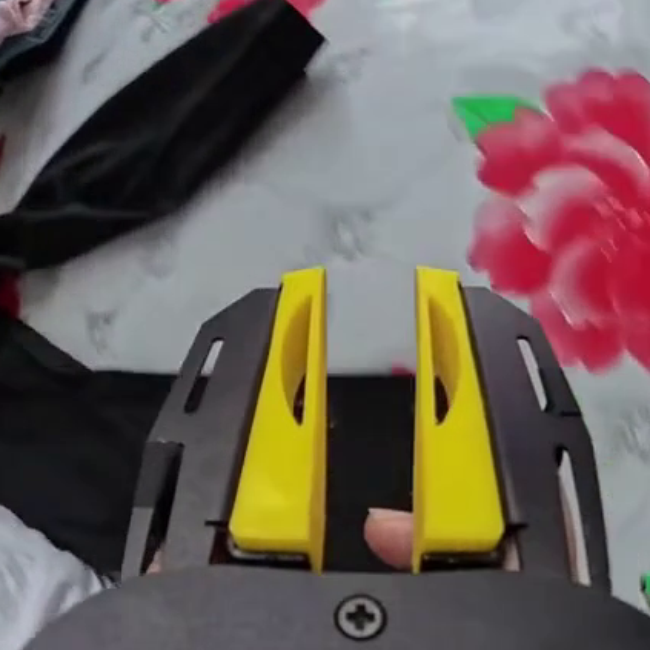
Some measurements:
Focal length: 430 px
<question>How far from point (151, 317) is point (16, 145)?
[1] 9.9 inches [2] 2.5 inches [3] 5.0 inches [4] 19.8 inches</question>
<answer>[4] 19.8 inches</answer>
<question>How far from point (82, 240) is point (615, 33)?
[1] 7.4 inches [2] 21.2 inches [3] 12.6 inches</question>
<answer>[2] 21.2 inches</answer>
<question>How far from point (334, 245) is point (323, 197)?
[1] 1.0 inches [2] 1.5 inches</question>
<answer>[2] 1.5 inches</answer>
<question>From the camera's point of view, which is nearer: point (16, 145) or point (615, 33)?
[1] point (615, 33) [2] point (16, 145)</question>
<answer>[1] point (615, 33)</answer>
